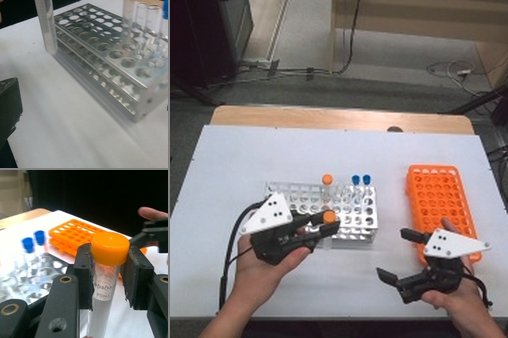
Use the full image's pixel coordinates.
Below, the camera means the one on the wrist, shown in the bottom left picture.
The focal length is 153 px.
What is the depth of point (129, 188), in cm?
106.0
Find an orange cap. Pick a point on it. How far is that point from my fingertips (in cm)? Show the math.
Where the fingertips would meet: at (104, 256), depth ≈ 11.2 cm
Orange cap: at (110, 247), depth ≈ 9.2 cm
Ahead = object depth - fingertip depth = 9.2 - 11.2 = -2.0 cm
Right of the fingertips ≈ 0.2 cm
Down from the fingertips ≈ -0.6 cm
Total distance = sqrt(ahead^2 + right^2 + down^2) = sqrt((-2.0)^2 + 0.2^2 + (-0.6)^2) = 2.1 cm
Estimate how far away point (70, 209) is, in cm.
141.9
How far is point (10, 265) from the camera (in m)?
0.340
